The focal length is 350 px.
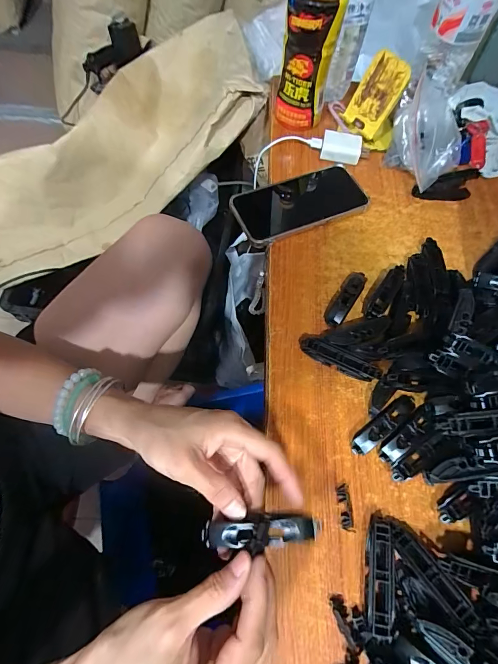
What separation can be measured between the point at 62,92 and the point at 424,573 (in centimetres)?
150.0

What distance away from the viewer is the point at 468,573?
0.26 meters

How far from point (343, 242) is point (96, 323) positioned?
0.30 metres

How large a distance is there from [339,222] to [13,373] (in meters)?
0.39

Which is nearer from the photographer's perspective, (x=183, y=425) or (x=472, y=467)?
(x=183, y=425)

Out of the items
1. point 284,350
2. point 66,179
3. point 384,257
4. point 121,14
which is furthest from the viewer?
point 121,14

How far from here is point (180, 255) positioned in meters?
0.39

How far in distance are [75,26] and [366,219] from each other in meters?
1.20

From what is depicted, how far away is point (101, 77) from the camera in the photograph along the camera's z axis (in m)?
1.15

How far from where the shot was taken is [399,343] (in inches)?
13.32

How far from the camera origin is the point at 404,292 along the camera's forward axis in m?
0.39

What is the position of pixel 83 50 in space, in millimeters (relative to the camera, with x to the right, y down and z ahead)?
(-518, -881, 1122)

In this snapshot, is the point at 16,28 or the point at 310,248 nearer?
the point at 310,248

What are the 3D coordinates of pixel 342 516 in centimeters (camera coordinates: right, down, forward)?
(8.1, 15.9, 30.0)

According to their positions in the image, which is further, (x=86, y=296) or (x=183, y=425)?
(x=86, y=296)

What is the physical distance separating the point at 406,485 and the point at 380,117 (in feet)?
1.50

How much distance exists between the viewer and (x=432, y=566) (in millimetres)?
271

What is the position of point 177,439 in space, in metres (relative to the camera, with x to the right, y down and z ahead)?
(-0.049, 0.075, 0.245)

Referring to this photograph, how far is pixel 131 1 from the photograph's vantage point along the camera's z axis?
3.446ft

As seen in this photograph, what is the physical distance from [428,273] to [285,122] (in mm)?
305

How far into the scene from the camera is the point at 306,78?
1.490 ft

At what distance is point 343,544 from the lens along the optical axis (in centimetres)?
29.2

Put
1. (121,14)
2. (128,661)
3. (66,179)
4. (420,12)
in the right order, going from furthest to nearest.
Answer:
(121,14)
(420,12)
(66,179)
(128,661)
